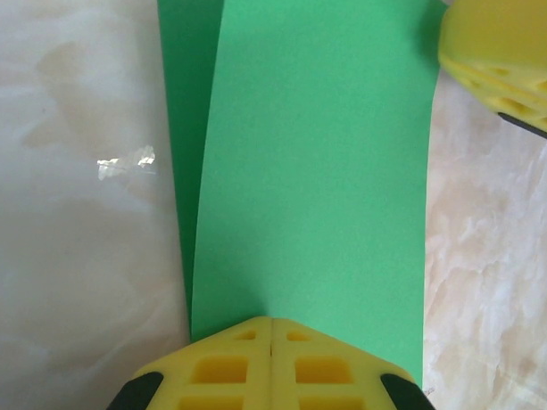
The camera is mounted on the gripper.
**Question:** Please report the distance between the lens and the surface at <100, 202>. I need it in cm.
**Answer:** Around 6.8cm.

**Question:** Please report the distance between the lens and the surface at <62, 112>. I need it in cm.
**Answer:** Around 6.3cm.

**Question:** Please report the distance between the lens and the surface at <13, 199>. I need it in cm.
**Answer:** Around 6.0cm.

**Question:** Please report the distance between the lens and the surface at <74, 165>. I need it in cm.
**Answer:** Around 6.5cm.

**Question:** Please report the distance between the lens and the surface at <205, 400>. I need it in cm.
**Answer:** Around 5.7cm.

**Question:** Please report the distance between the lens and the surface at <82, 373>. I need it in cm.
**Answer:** Around 6.9cm.

